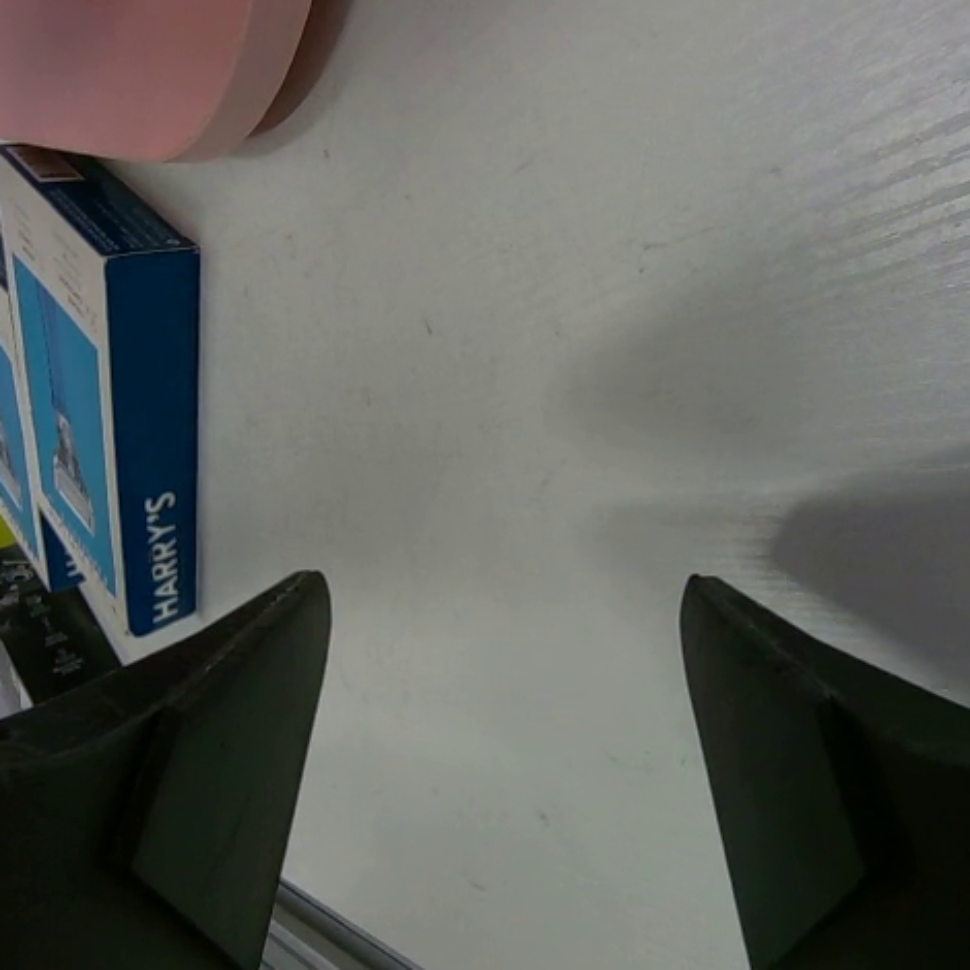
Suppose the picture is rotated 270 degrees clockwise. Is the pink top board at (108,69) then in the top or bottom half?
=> bottom
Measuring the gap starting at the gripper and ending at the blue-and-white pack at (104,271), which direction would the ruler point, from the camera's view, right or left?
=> left
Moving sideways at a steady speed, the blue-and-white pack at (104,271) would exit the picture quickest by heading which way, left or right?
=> left
